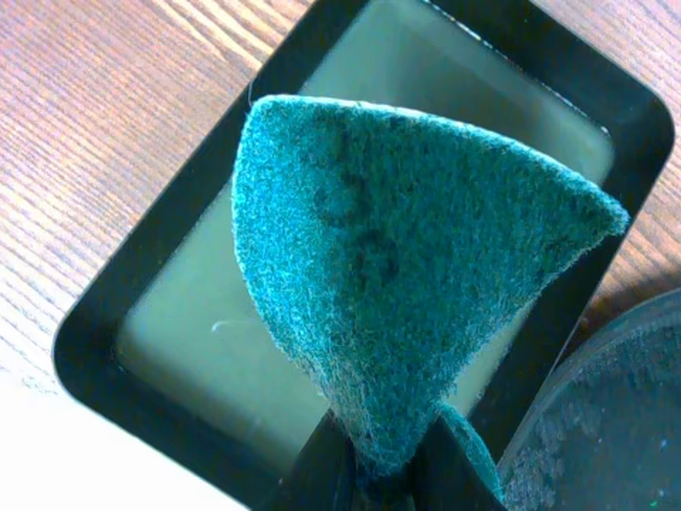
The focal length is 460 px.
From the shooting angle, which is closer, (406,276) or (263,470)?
(406,276)

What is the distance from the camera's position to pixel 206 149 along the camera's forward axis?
214 millimetres

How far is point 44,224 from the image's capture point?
0.771 ft

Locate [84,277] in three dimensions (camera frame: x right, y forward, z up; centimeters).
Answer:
(-12.3, 23.3, -1.1)

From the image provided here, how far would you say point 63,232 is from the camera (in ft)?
0.771

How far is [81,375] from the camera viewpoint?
8.07 inches

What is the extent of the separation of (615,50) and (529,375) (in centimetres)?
20.7

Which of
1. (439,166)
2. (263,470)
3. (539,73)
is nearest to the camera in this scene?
(439,166)

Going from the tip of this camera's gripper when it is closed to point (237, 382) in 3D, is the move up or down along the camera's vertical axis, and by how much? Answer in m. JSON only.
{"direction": "down", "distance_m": 0.028}

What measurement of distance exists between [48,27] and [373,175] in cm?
25.7

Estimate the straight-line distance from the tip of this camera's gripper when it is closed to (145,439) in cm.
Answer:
14.2

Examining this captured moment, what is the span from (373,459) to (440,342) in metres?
0.022

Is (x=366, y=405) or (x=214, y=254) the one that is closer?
(x=366, y=405)

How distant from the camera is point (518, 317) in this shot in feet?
0.794

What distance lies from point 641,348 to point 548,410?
0.217ft

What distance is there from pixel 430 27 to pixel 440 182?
0.745ft

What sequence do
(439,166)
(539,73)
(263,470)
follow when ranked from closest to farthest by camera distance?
(439,166) < (263,470) < (539,73)

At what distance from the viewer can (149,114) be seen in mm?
244

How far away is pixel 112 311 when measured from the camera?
224mm

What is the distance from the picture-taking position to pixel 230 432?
8.97 inches

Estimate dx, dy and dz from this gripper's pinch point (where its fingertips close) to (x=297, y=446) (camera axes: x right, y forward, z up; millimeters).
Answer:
(-29, 134, -60)

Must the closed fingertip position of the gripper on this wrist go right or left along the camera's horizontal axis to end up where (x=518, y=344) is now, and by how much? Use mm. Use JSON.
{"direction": "right", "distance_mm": 86}

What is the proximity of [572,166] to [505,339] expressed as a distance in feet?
0.350

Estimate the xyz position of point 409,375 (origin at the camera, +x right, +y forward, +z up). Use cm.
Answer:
(1.1, 7.0, -1.8)

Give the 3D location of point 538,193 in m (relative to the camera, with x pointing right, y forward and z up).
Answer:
(0.030, 0.068, 0.009)

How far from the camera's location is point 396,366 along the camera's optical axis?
2.73 inches

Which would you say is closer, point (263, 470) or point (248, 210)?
point (248, 210)
